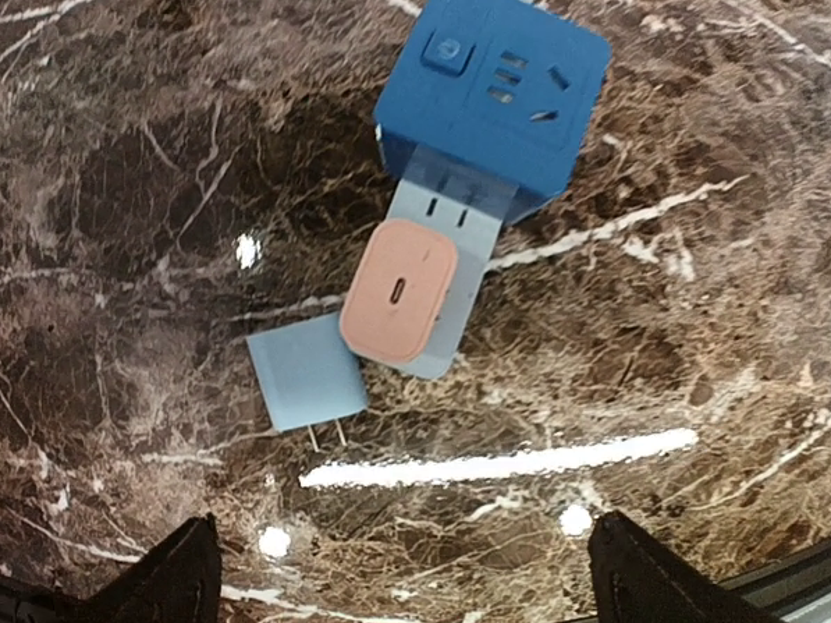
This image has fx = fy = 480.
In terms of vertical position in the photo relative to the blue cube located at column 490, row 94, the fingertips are further down.
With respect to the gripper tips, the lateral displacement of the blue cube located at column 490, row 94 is 0.9 in right.
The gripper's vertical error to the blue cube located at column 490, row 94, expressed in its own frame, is 3.4 in up.
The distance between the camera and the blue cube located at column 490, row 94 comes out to 5.0 in.
